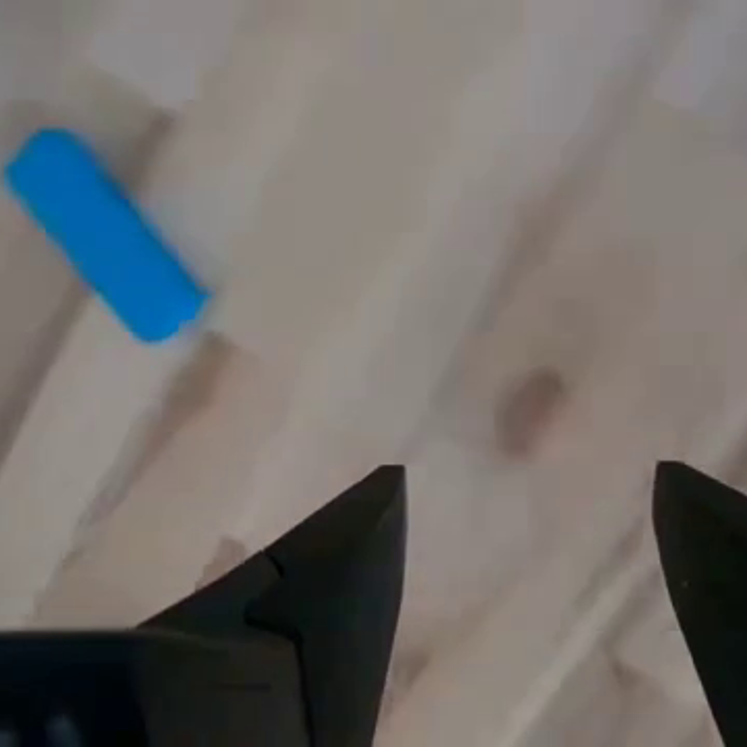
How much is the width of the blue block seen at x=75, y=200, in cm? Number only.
2.8
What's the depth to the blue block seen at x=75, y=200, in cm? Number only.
22.3
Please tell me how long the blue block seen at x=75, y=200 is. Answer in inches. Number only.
3.1
